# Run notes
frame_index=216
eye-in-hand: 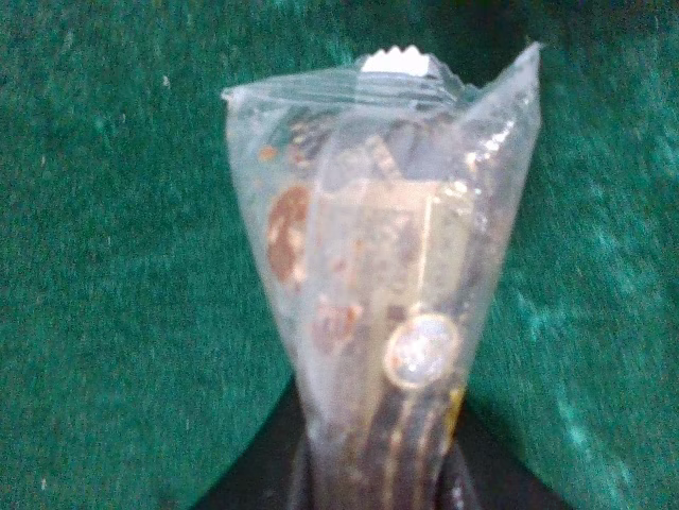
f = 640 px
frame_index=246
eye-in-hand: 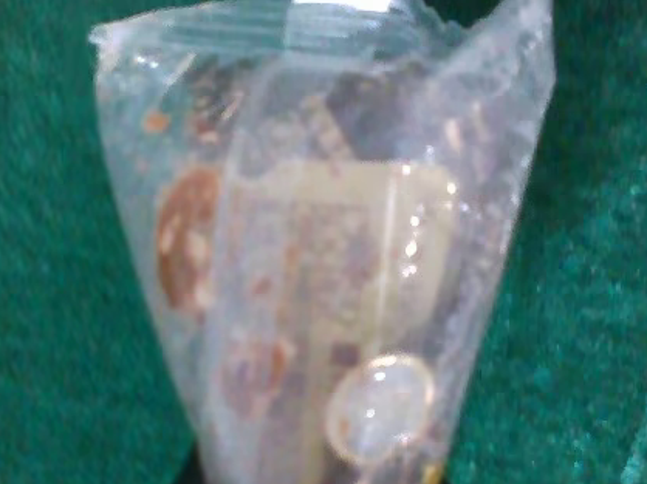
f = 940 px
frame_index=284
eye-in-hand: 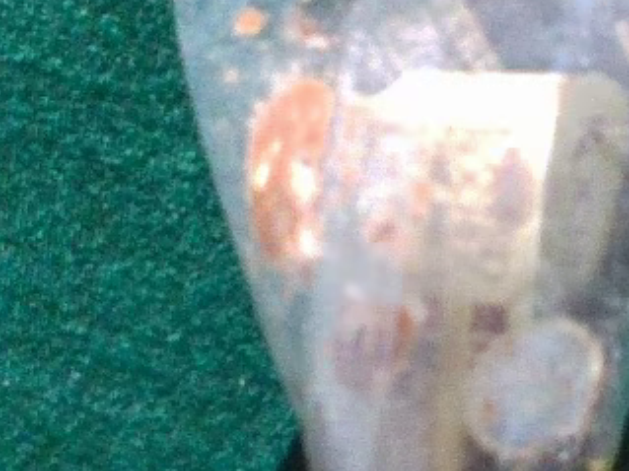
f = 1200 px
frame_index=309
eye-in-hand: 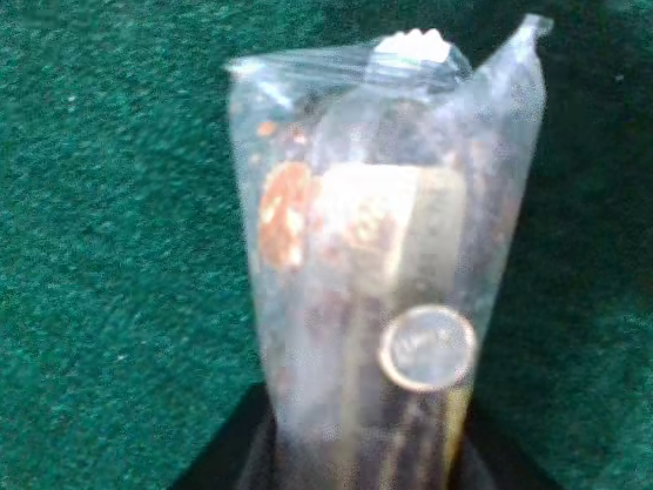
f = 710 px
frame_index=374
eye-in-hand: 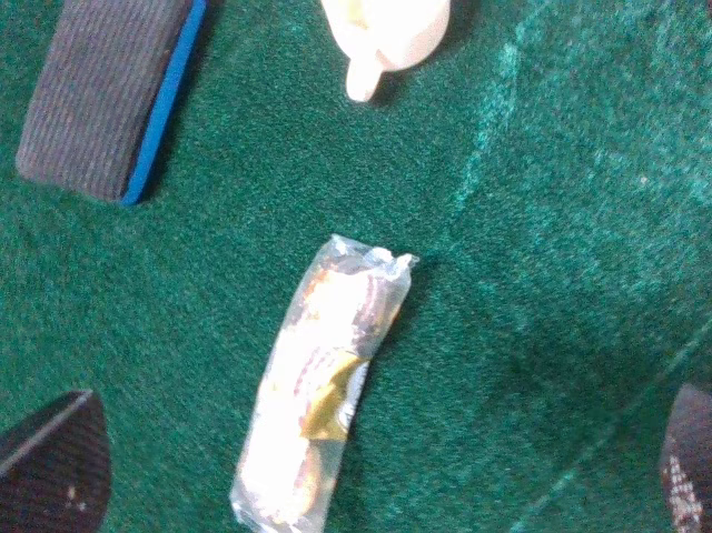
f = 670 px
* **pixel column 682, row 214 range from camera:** 29.5 cm.
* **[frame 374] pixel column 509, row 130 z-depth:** 30.5 cm.
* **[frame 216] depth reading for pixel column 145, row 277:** 25.2 cm.
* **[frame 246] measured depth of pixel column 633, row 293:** 24.5 cm.
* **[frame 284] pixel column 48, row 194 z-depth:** 16.5 cm.
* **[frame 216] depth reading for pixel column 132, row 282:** 25.3 cm.
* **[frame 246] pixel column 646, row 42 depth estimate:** 22.2 cm.
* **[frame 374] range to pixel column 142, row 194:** 32.1 cm.
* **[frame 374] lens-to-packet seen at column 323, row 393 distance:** 26.8 cm.
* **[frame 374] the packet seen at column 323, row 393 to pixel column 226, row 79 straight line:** 15.6 cm.
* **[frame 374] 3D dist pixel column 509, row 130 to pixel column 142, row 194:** 17.2 cm.
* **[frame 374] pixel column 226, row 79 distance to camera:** 32.1 cm.
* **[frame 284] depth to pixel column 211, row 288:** 16.5 cm.
